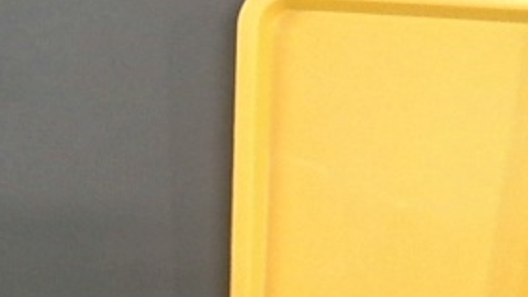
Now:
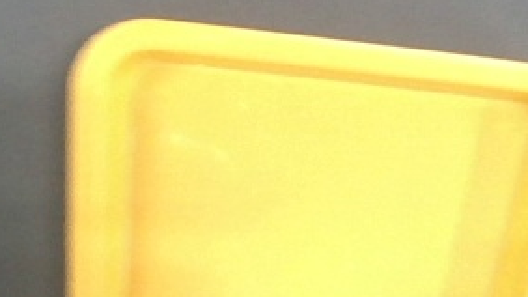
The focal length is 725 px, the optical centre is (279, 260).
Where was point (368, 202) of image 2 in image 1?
[442, 108]
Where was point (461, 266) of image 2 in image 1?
[516, 157]
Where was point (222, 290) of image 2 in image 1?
[336, 180]
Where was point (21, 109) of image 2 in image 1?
[196, 50]
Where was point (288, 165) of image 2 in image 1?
[382, 82]
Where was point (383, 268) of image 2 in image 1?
[456, 160]
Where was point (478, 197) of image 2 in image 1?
[525, 101]
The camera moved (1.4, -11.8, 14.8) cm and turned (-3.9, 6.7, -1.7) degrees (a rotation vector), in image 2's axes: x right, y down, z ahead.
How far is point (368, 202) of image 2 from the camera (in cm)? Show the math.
In image 1: (442, 108)
Lens distortion: small
With the camera's turn undone = (442, 108) rotated by (3.9, -6.7, 1.7) degrees = (362, 63)
Parallax in y = 63 - 202 = -139 px
Pixels from centre = 63 - 260 = -197 px
Depth = (focal length * move down - pixels from centre * move ahead) / parallax = (725 * (-11.8) - (-197) * 14.8) / (-139) = (-8555 - (-2915.6)) / (-139) = -5639.4 / (-139) = 40.6 cm
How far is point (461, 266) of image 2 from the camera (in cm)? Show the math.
In image 1: (516, 157)
Lens distortion: small
With the camera's turn undone = (516, 157) rotated by (3.9, -6.7, 1.7) degrees = (431, 116)
Parallax in y = 116 - 266 = -150 px
Pixels from centre = 116 - 260 = -144 px
Depth = (focal length * move down - pixels from centre * move ahead) / parallax = (725 * (-11.8) - (-144) * 14.8) / (-150) = (-8555 - (-2131.2)) / (-150) = -6423.8 / (-150) = 42.8 cm
